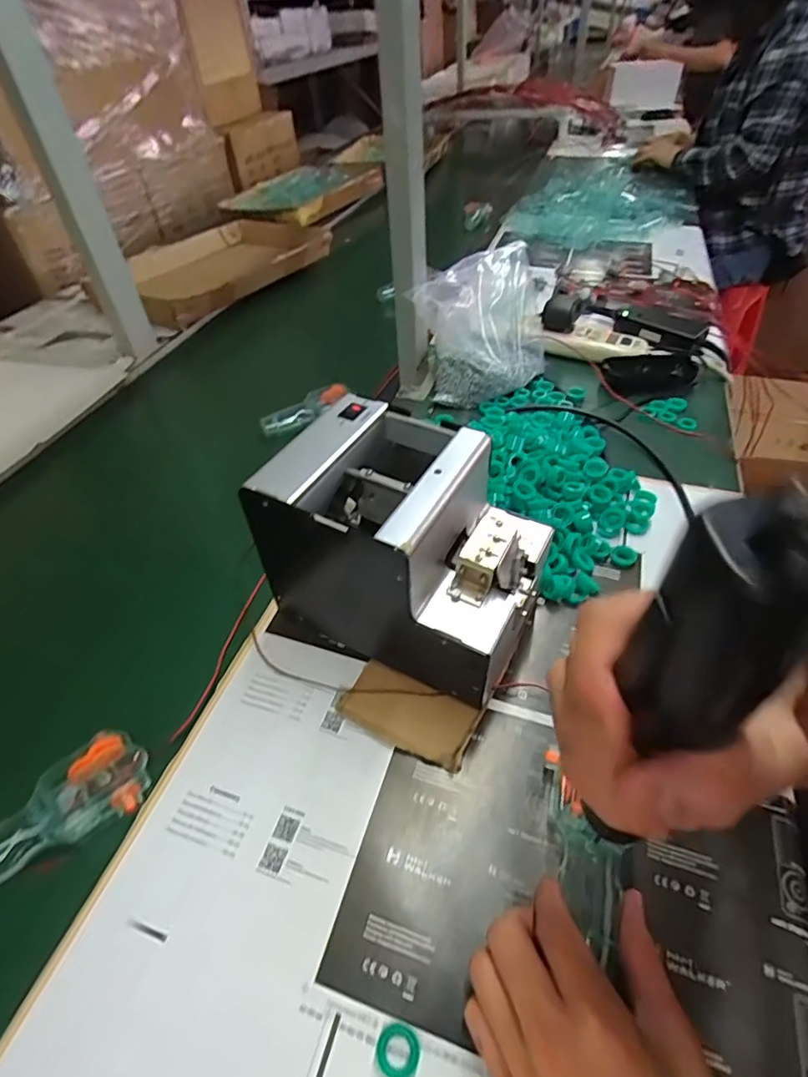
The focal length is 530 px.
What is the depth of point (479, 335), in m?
0.613
